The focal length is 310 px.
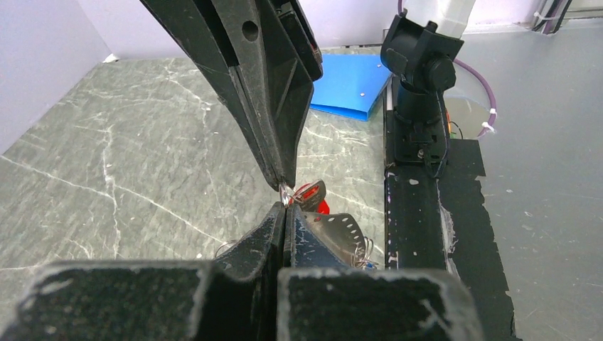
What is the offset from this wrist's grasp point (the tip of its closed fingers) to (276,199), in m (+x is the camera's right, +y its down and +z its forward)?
(-0.027, 0.019, 0.270)

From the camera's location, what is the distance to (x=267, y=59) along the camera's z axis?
0.17 m

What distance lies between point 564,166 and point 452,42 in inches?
8.39

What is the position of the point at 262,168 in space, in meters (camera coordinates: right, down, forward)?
(-0.020, -0.002, 0.163)

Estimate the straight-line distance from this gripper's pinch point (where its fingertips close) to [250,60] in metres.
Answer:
0.08

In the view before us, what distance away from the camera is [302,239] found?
96mm

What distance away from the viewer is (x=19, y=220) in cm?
46.5

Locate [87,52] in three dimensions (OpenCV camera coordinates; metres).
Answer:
(-0.529, -0.297, 0.754)

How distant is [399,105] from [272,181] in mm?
342

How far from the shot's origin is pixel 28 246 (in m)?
0.43

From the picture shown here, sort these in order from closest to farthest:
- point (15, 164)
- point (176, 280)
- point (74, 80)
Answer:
1. point (176, 280)
2. point (15, 164)
3. point (74, 80)

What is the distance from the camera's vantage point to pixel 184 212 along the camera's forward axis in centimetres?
42.7

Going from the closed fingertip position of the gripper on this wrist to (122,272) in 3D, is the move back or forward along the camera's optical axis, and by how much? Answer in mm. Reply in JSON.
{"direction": "back", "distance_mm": 116}

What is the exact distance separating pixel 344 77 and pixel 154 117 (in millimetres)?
366

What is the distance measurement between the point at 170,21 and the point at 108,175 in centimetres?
44.1

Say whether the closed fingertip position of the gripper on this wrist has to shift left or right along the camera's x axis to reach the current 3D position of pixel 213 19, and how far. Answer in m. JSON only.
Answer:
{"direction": "left", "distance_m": 0.037}

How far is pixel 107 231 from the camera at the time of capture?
42.7 centimetres

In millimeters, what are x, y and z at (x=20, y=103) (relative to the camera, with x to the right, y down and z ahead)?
(-566, -139, 613)

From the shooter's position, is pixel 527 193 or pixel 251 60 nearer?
pixel 251 60

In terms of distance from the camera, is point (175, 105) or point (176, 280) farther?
point (175, 105)

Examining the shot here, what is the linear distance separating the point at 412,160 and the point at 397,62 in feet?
0.42

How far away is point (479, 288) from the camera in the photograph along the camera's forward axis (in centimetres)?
30.5

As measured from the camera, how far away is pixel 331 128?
19.40 inches

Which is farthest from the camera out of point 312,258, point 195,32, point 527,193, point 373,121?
point 373,121

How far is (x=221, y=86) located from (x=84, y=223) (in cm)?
41.1

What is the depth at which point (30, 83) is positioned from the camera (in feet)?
2.07
